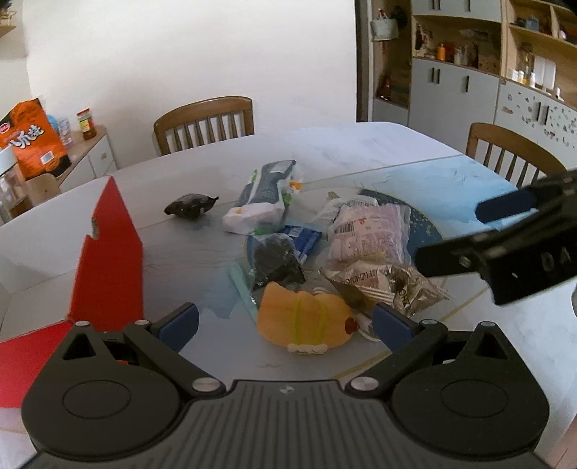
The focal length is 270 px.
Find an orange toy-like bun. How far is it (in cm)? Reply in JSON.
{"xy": [307, 325], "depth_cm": 18.4}
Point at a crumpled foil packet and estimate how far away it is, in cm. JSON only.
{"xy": [382, 285], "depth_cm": 19.0}
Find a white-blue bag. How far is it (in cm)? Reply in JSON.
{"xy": [263, 198], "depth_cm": 30.0}
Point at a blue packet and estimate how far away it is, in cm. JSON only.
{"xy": [303, 238], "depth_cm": 29.9}
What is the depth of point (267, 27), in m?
0.941
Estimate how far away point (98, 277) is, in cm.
16.8
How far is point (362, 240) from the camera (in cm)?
25.5
